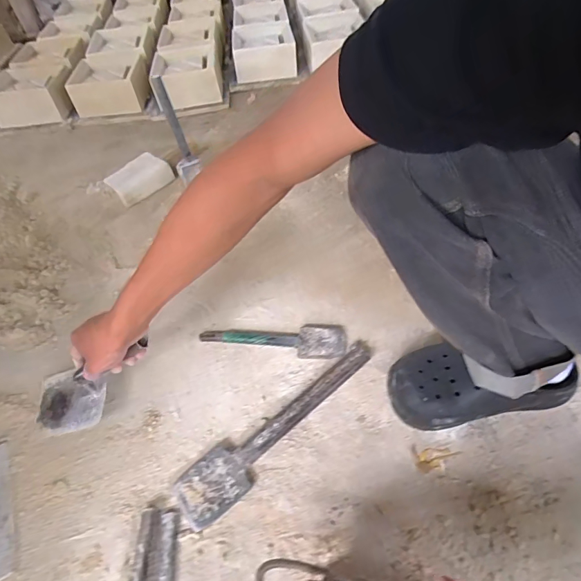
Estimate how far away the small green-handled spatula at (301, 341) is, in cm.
65.0
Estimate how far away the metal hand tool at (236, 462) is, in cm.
57.0
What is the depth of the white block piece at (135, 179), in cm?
94.7
